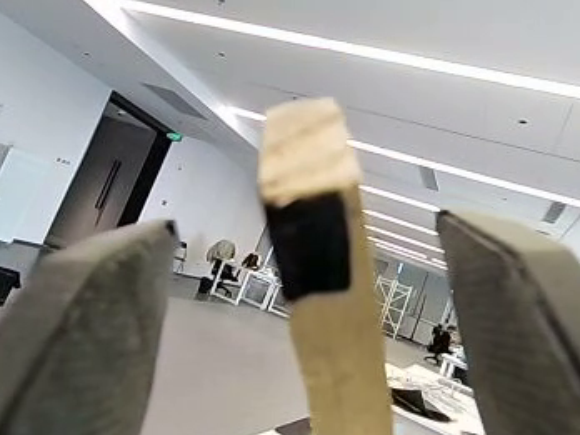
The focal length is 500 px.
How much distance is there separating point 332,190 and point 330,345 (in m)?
0.028

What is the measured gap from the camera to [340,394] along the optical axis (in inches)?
3.60

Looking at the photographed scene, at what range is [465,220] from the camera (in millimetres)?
88

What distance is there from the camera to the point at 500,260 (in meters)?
0.071

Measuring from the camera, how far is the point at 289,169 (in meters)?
0.080

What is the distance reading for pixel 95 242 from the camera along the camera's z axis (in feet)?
0.249

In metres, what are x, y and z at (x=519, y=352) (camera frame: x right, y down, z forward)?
(0.029, 0.017, 0.065)

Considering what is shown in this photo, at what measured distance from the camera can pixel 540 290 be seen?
6.3cm

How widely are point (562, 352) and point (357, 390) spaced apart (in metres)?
0.043

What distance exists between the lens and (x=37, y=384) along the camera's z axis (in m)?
0.055

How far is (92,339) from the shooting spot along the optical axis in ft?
0.215

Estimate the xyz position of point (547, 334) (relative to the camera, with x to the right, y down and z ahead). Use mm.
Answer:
(30, 13, 59)

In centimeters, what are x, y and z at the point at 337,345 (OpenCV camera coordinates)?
(0.8, 2.2, 8.8)

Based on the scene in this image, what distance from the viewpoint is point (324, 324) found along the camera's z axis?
3.39 inches
